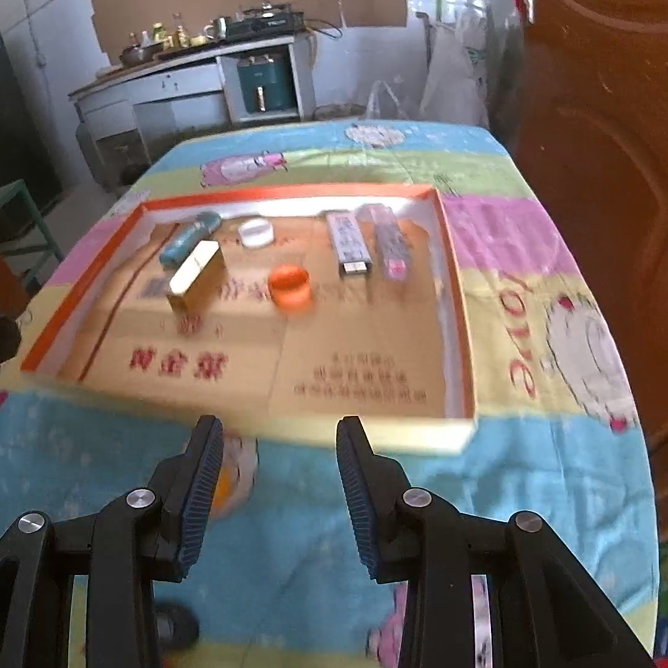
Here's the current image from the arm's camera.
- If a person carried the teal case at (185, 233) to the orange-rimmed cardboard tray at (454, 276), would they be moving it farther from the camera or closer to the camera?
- Closer.
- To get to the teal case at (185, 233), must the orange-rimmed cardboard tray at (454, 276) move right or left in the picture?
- Left.
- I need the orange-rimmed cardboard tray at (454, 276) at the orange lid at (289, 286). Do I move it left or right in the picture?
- Left.
